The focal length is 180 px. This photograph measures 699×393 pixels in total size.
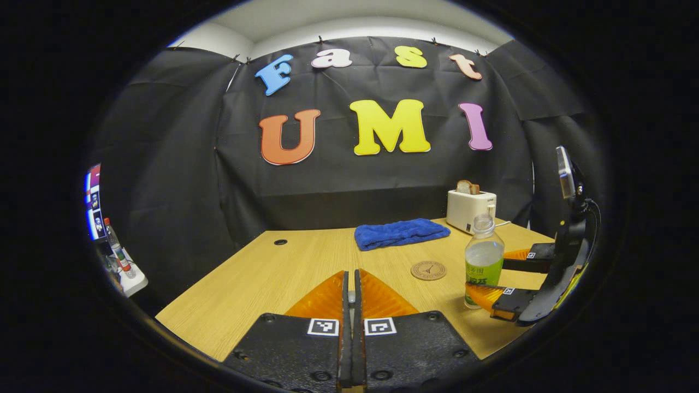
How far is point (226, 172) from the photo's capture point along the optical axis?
70.5 cm

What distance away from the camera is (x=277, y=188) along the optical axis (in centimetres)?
71.4

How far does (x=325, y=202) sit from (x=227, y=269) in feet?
1.555

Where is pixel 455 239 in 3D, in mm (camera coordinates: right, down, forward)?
(353, 148, 485)

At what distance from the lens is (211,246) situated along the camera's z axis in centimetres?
60.8

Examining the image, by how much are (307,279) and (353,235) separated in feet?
1.004

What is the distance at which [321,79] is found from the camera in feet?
2.197

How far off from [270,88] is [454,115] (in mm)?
955

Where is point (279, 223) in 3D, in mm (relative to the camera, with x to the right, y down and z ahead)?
(-311, 121, 741)

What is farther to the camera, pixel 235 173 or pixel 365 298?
pixel 235 173

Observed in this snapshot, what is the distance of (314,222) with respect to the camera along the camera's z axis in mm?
730

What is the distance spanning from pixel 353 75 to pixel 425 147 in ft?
1.774

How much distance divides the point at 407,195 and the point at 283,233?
552mm

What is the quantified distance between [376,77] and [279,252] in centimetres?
95.3

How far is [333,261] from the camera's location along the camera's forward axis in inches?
17.74

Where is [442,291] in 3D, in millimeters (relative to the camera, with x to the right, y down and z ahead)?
(186, 207, 264)

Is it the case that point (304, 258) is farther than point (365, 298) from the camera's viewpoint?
Yes

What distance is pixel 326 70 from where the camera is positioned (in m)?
0.660

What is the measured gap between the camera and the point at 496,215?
64.6cm

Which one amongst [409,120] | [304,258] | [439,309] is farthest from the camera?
[409,120]

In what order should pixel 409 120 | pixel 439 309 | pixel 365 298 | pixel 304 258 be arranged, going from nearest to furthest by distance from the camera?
pixel 365 298 < pixel 439 309 < pixel 304 258 < pixel 409 120

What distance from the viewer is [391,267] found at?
39.5cm
